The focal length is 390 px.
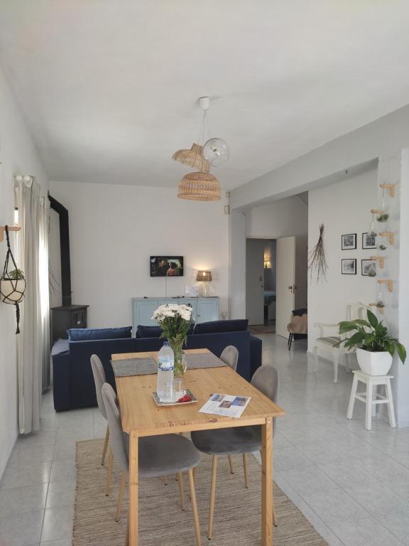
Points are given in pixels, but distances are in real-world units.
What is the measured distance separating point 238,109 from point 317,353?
435 cm

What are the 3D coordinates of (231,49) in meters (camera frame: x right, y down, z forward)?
(0.19, -1.54, 2.72)

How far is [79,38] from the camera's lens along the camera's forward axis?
261 cm

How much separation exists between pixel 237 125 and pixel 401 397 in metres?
3.25

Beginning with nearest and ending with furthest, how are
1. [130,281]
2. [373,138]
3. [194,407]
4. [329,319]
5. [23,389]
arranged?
1. [194,407]
2. [23,389]
3. [373,138]
4. [329,319]
5. [130,281]

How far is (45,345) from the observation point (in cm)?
512

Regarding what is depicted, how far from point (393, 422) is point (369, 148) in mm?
2810

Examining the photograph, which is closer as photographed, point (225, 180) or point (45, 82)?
point (45, 82)

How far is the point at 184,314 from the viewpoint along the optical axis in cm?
266

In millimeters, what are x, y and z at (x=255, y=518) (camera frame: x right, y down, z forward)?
(316, 1527, 2453)

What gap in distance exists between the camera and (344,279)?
234 inches

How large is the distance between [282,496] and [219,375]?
90 centimetres

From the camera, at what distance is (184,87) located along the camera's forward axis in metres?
3.33

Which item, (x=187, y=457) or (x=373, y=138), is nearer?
(x=187, y=457)

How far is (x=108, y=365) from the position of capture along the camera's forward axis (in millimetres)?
4266

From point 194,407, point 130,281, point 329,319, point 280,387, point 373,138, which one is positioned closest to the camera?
point 194,407

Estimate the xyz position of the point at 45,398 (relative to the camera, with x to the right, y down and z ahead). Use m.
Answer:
(-1.90, 1.49, 4.70)

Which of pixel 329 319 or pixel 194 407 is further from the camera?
pixel 329 319

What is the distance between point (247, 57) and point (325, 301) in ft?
14.5

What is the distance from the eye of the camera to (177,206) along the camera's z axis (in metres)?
8.00

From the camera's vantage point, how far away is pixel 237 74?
3.09 m

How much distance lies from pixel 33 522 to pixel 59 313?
4422 millimetres

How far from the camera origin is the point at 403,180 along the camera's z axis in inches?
150
